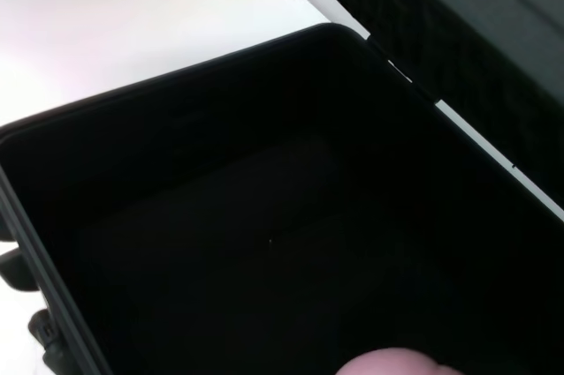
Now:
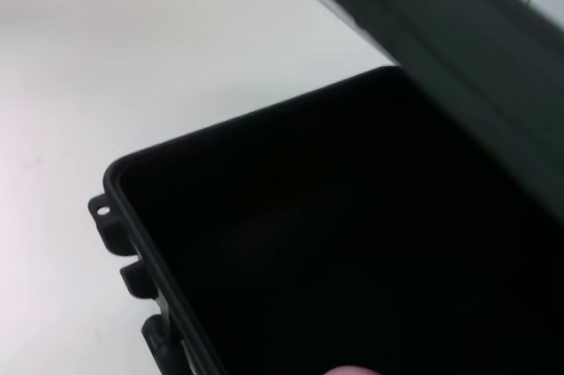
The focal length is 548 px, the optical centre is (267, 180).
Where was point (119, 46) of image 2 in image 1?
[34, 1]
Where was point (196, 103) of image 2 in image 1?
[119, 67]
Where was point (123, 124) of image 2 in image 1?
[33, 89]
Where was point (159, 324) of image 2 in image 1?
[47, 320]
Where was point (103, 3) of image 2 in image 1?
out of view
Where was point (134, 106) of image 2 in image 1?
[48, 68]
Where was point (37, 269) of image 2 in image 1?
out of view
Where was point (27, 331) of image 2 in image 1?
out of view
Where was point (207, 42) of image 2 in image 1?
[134, 0]
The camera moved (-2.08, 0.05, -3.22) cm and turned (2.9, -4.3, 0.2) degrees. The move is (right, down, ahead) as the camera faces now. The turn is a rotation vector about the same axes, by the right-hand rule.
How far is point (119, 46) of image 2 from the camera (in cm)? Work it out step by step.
Match in image 1: (34, 1)
Lens distortion: small
Corrected for the turn = (34, 1) rotated by (-2.9, 4.3, -0.2) degrees = (84, 36)
Parallax in x = 84 - 119 = -35 px
Pixels from centre = 84 - 267 = -183 px
Depth = (focal length × move right - pixels from centre × move ahead) / parallax = (548 × (-2.08) - (-183) × (-3.22)) / (-35) = (-1139.84 - 589.26) / (-35) = -1729.1 / (-35) = 49.4 cm
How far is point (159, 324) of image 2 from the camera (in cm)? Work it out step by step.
Match in image 1: (47, 320)
Lens distortion: small
Corrected for the turn = (47, 320) rotated by (-2.9, 4.3, -0.2) degrees = (91, 346)
Parallax in x = 91 - 159 = -68 px
Pixels from centre = 91 - 267 = -176 px
Depth = (focal length × move right - pixels from centre × move ahead) / parallax = (548 × (-2.08) - (-176) × (-3.22)) / (-68) = (-1139.84 - 566.72) / (-68) = -1706.56 / (-68) = 25.1 cm
